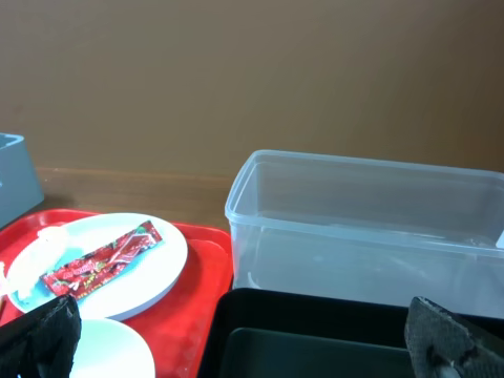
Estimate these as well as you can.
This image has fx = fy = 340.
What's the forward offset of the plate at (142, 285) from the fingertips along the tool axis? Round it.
21 cm
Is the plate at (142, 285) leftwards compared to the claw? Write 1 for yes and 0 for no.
1
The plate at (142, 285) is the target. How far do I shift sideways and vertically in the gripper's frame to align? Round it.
left by 11 cm, down by 17 cm
